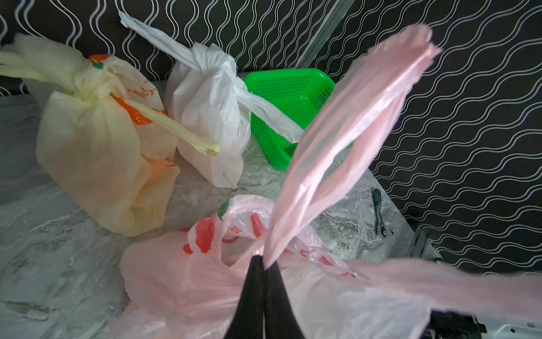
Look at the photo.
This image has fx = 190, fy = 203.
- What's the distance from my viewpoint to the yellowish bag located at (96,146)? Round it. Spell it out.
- Twenty-one centimetres
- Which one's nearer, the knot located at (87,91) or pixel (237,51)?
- The knot located at (87,91)
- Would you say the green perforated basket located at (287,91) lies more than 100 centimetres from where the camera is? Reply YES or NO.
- NO
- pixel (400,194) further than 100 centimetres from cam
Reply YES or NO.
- NO
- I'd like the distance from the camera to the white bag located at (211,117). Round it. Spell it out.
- Twenty-nine centimetres
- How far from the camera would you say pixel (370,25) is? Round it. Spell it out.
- Sixty-two centimetres
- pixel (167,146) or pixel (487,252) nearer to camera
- Pixel (167,146)
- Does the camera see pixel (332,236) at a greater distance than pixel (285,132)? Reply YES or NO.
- YES
